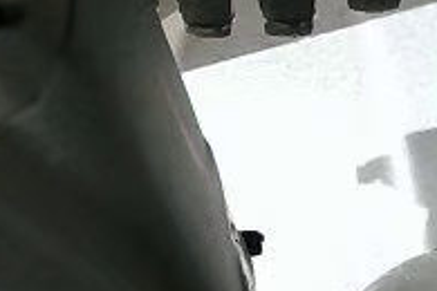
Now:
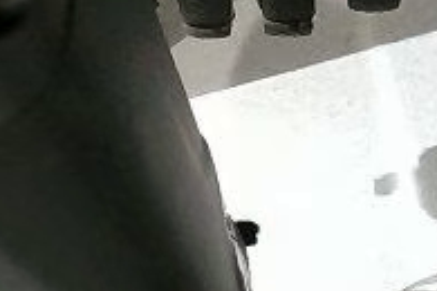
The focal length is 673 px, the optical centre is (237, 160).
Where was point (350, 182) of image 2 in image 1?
[346, 165]
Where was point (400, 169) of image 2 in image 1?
[392, 146]
